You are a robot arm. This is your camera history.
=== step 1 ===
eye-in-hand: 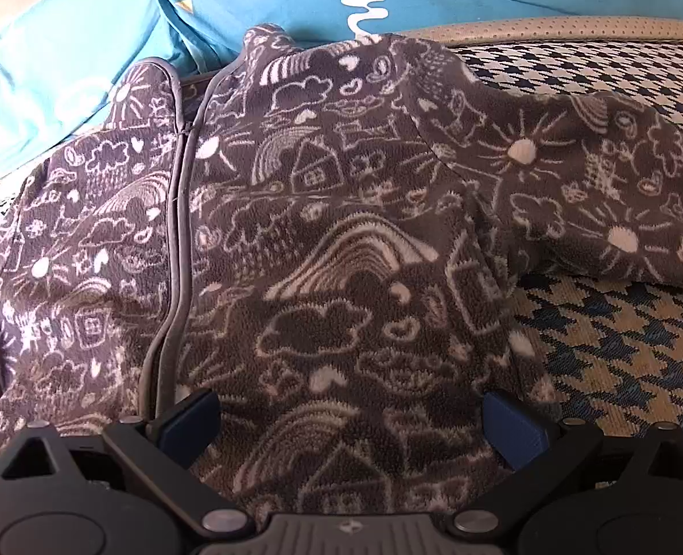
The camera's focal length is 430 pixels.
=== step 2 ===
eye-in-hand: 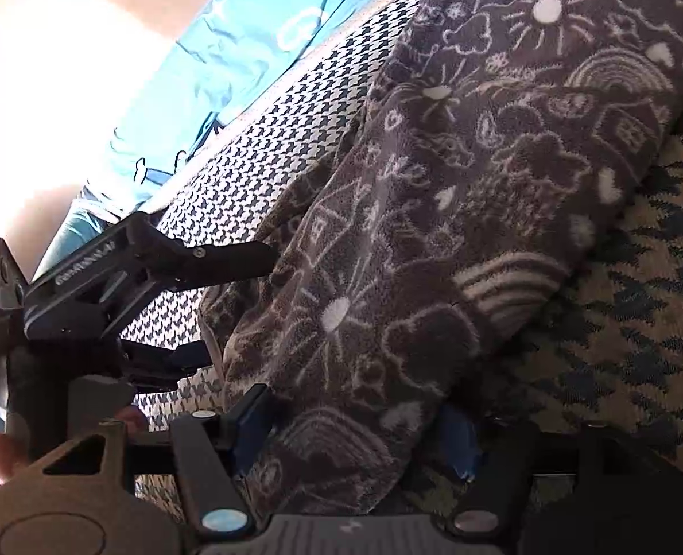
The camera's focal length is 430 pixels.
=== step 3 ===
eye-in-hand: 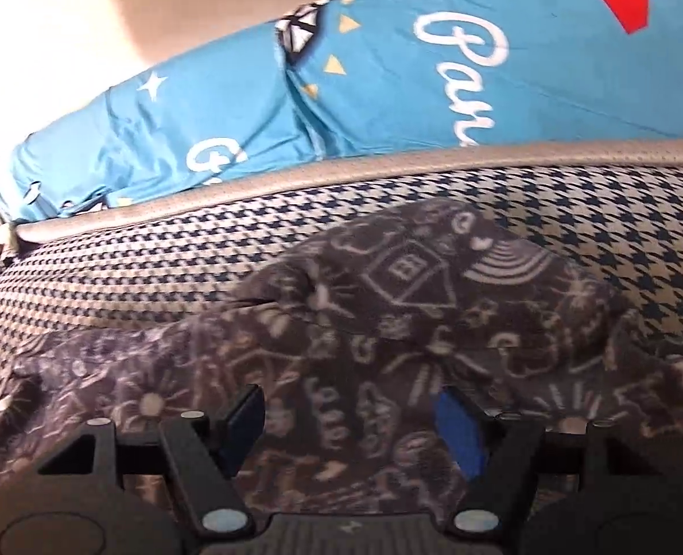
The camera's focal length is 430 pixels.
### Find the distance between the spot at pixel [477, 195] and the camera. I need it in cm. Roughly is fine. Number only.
33

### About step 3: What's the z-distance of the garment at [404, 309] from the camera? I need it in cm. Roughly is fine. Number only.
20

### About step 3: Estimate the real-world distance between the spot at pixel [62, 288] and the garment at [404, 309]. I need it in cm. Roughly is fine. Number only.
44

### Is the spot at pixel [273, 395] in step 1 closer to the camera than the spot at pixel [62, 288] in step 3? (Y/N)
Y

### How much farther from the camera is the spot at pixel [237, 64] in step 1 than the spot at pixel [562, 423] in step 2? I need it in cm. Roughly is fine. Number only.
19

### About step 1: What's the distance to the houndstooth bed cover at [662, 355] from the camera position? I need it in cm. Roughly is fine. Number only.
14

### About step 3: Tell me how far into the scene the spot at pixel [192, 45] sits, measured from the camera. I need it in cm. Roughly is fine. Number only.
90

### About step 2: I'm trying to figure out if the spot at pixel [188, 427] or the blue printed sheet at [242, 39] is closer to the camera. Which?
spot at pixel [188, 427]

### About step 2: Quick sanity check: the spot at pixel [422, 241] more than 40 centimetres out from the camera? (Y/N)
N

